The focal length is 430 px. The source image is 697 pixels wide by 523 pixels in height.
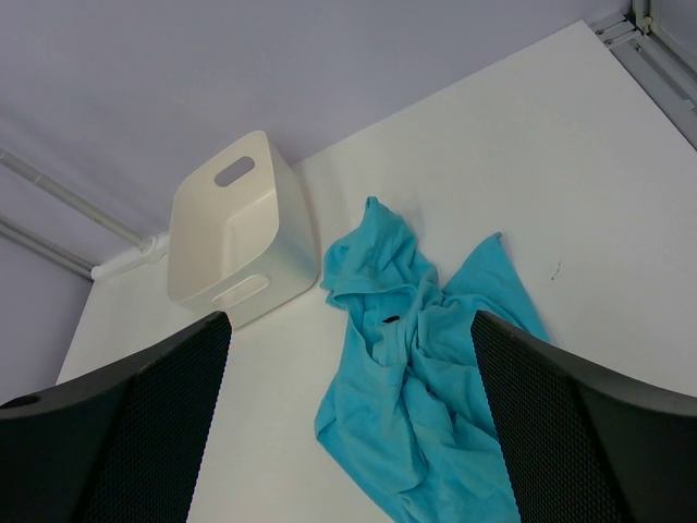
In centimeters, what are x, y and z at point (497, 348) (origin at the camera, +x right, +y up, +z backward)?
(4.2, -2.4, -12.5)

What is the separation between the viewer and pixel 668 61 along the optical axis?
539 mm

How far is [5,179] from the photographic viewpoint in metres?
0.794

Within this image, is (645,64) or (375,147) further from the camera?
(375,147)

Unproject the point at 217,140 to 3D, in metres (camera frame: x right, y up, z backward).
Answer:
(-0.242, 0.225, -0.758)

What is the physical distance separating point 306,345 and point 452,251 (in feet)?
0.746

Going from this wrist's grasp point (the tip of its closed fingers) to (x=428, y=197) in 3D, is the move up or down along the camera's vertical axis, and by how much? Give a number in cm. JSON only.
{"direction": "up", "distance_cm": 11.5}

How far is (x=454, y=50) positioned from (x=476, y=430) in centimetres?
56.0

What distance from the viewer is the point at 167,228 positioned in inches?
36.66

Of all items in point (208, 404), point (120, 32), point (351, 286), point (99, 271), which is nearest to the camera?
point (208, 404)

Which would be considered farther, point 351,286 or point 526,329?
point 351,286

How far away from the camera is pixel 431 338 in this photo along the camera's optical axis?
16.24 inches

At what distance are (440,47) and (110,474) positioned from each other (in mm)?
707

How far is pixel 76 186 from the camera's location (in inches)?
32.30

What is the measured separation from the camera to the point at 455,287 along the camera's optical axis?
49.0cm

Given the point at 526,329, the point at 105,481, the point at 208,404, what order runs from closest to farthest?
the point at 105,481 → the point at 208,404 → the point at 526,329

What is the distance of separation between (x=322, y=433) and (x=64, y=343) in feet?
2.423

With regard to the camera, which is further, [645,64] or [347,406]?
[645,64]

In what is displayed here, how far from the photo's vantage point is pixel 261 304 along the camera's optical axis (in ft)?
2.005

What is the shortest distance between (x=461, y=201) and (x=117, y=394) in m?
0.532

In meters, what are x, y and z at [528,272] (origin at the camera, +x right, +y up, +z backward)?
(0.193, -0.007, -0.467)

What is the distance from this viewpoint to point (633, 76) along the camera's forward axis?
54.0 centimetres

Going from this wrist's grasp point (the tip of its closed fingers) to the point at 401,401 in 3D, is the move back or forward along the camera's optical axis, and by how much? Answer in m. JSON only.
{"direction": "forward", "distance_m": 0.238}

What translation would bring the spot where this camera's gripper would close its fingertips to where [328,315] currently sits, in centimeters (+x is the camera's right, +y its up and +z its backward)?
(-3.1, -4.7, -43.0)

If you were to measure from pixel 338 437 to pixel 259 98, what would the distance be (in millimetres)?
536

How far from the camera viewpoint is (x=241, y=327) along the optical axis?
65.1cm

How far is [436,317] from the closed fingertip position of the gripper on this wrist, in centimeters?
29.0
